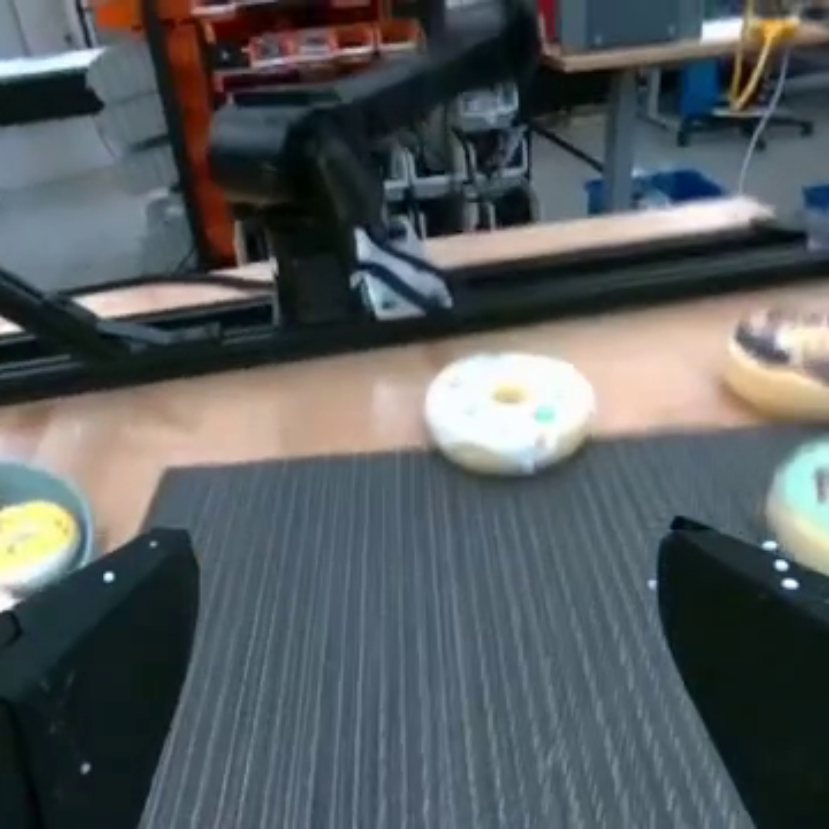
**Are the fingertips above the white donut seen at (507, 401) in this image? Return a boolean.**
False.

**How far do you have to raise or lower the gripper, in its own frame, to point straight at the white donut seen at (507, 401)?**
In the gripper frame, the vertical correction needed to align with the white donut seen at (507, 401) is 6.3 cm down.

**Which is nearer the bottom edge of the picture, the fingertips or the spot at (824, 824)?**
The spot at (824, 824) is nearer the bottom of the picture than the fingertips.

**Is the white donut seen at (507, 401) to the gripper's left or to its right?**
Relative to my fingers, the white donut seen at (507, 401) is on my right.

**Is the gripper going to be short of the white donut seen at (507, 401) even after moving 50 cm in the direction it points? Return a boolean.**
False

